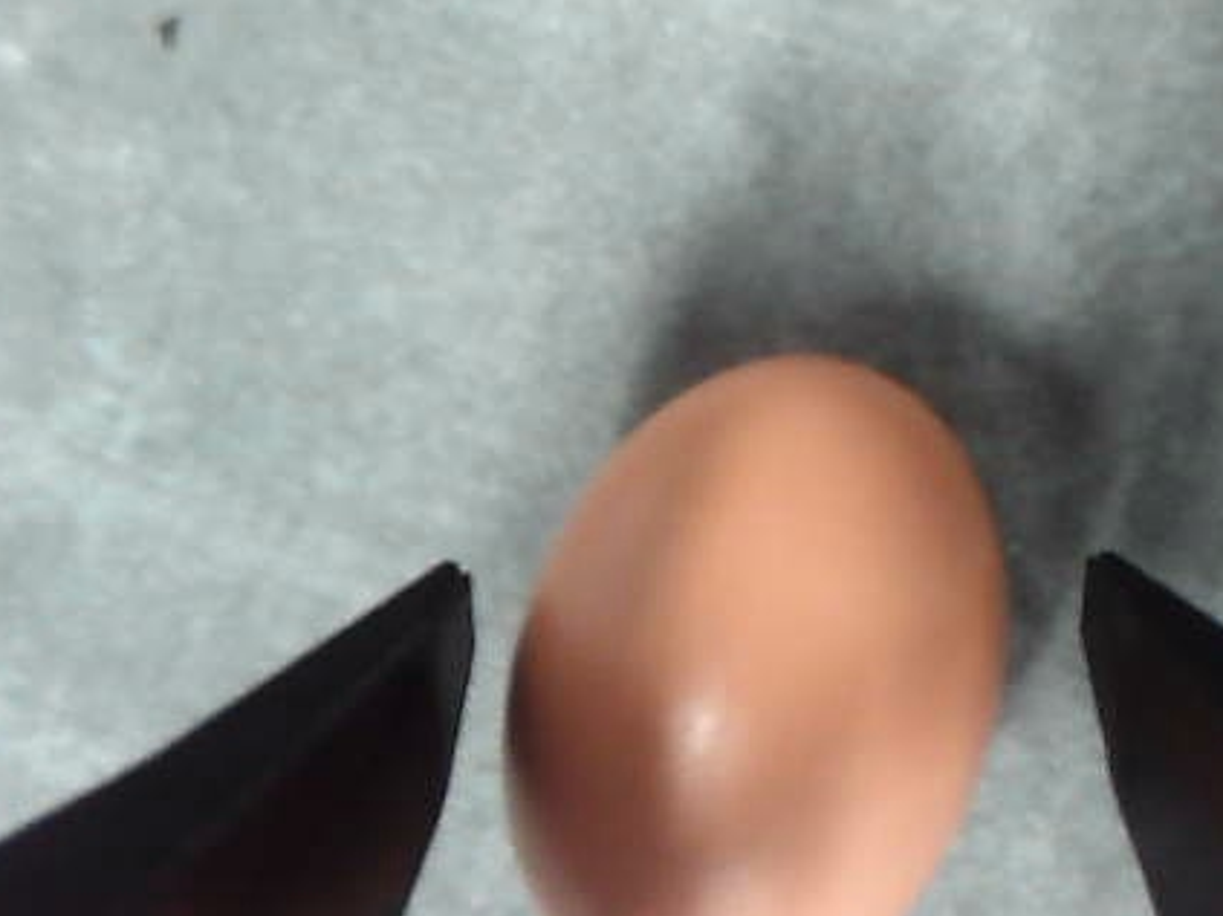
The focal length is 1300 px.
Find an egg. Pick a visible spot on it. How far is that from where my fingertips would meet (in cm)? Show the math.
Where the fingertips would meet: at (782, 601), depth ≈ 12.3 cm
Egg: at (758, 668), depth ≈ 10.3 cm
Forward = object depth - fingertip depth = 10.3 - 12.3 = -2.0 cm
Right of the fingertips ≈ -0.2 cm
Down from the fingertips ≈ 0.0 cm
Distance = √(forward² + right² + down²) = √((-2.0)² + (-0.2)² + 0.0²) = 2.0 cm
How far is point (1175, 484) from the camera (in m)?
0.13
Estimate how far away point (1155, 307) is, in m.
0.13
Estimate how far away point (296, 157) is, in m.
0.15
